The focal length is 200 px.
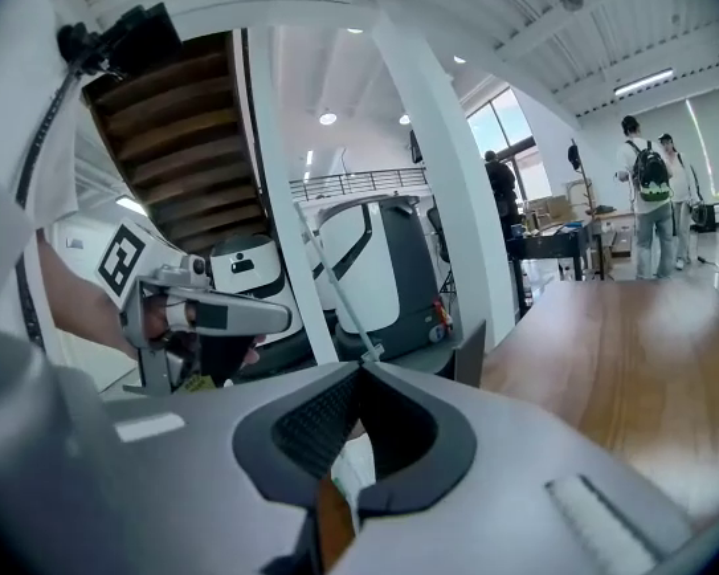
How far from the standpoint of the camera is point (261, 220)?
219.9 cm

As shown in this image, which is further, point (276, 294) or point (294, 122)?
point (294, 122)

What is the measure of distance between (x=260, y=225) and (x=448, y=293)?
226.4 centimetres

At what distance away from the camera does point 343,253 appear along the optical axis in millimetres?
1153

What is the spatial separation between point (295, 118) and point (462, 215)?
6.61m

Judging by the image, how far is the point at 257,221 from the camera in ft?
7.22

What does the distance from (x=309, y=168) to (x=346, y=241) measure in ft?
18.18

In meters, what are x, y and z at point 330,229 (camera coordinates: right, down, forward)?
(-0.177, -0.346, 1.161)

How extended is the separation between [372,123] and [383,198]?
6.65 m

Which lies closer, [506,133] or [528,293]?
[528,293]

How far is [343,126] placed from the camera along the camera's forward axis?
5.26 m

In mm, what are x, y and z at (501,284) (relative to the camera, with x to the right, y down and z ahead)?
(731, -3, 908)

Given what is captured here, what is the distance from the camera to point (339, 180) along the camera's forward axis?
19.265 ft

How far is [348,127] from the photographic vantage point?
17.419 feet

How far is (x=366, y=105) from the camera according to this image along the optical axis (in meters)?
4.71

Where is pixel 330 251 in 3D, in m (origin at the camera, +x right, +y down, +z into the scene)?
(-0.178, -0.220, 1.190)

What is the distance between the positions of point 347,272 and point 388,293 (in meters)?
0.27

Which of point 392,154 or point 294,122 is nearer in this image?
point 294,122

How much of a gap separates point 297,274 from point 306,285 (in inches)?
2.31

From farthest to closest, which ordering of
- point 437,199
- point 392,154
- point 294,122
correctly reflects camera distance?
1. point 392,154
2. point 294,122
3. point 437,199

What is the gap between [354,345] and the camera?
1.23 metres

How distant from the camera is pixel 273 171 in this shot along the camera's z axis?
722 mm

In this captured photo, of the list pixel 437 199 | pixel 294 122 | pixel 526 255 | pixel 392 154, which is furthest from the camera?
pixel 392 154
